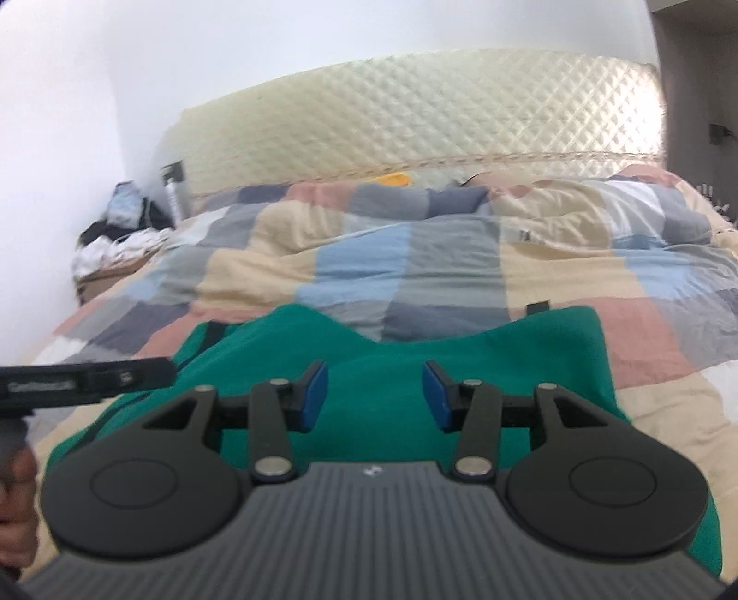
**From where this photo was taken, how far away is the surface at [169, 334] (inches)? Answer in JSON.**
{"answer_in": 20.0}

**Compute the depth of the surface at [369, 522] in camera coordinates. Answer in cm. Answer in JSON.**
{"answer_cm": 4.3}

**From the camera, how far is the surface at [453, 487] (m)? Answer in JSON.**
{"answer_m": 0.051}

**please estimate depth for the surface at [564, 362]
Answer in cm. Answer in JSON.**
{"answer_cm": 27.9}

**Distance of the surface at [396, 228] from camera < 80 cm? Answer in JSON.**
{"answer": true}

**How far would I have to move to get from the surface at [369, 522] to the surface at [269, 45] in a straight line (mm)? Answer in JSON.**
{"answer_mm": 1366}

